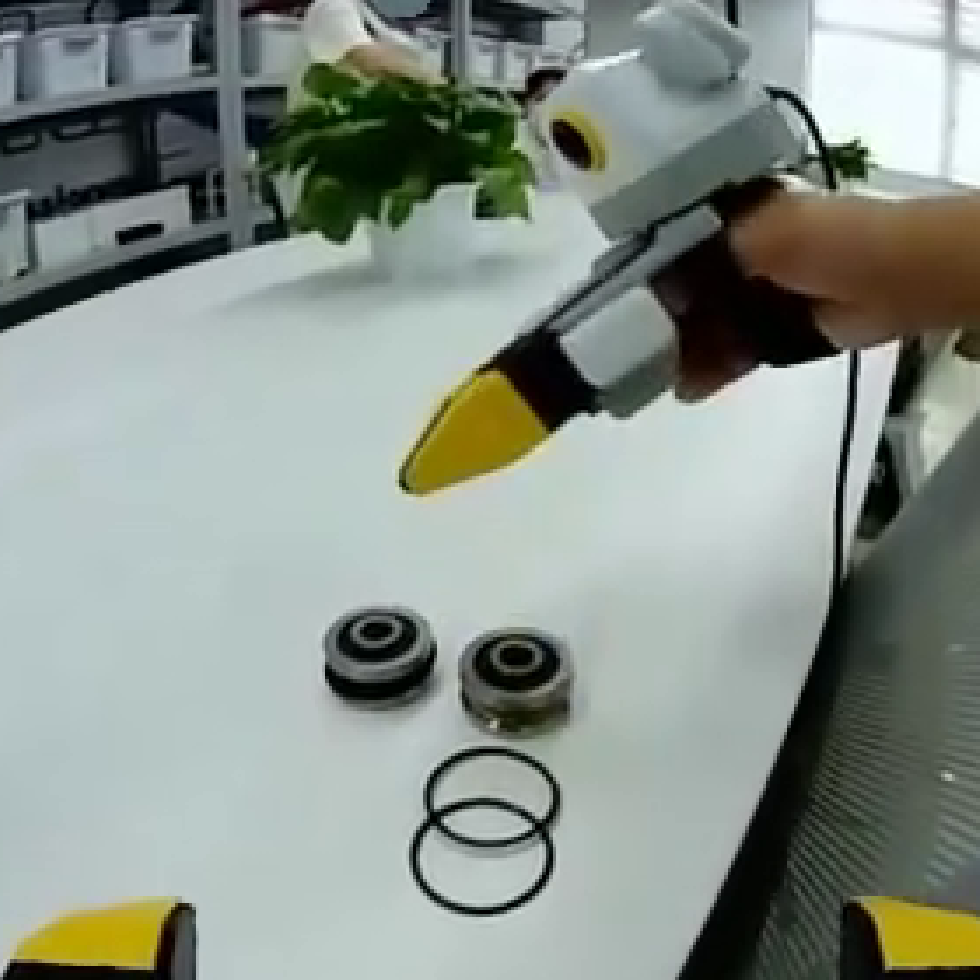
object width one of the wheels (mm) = 41
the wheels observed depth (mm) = 270
